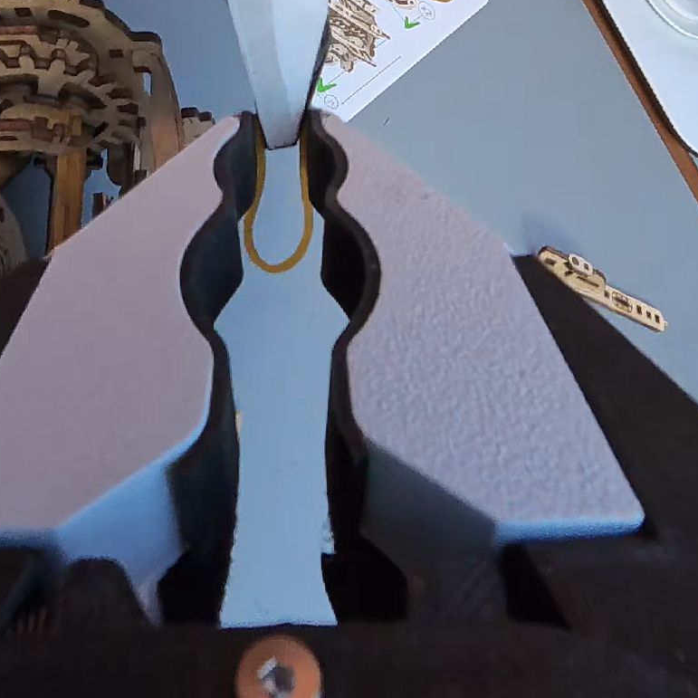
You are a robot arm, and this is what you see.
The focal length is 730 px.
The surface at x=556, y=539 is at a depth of 71 mm.
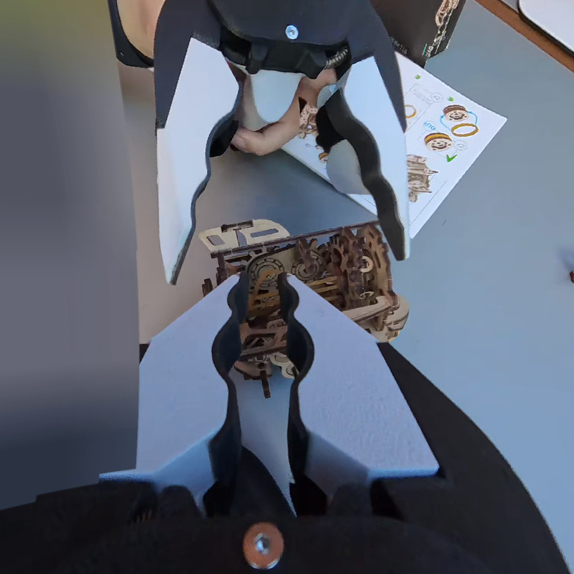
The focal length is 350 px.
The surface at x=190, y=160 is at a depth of 148 mm.
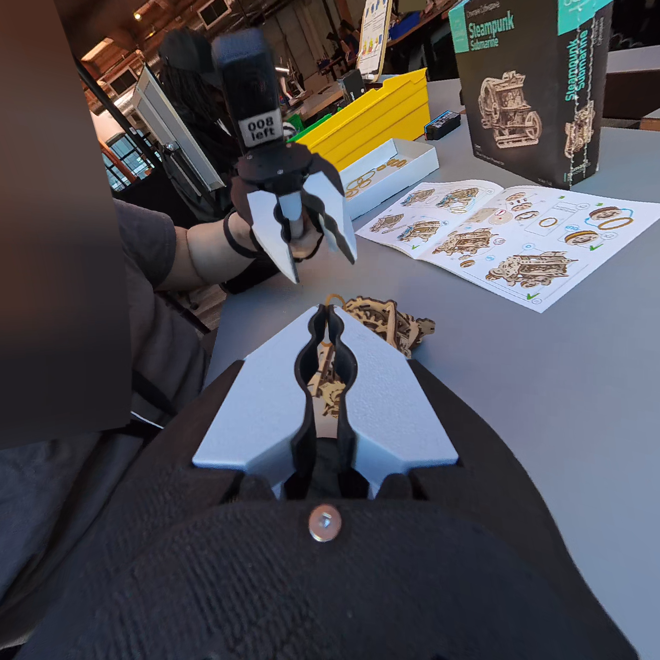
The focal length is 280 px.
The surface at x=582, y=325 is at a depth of 195 mm.
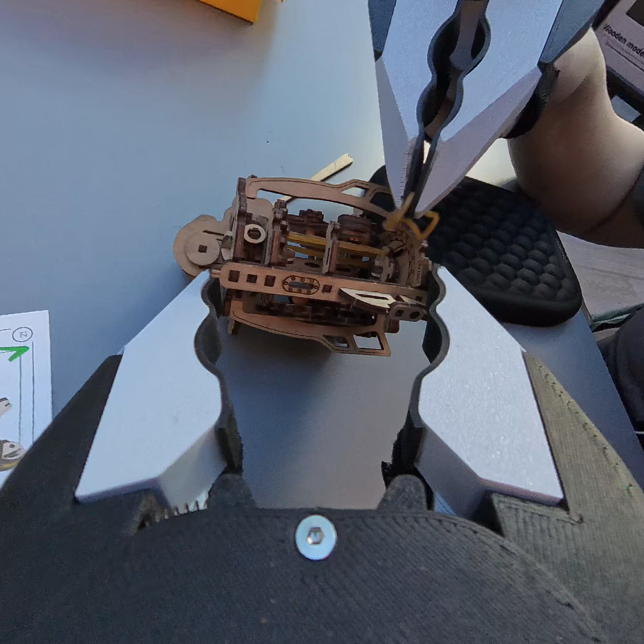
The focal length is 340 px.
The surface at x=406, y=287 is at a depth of 132 mm.
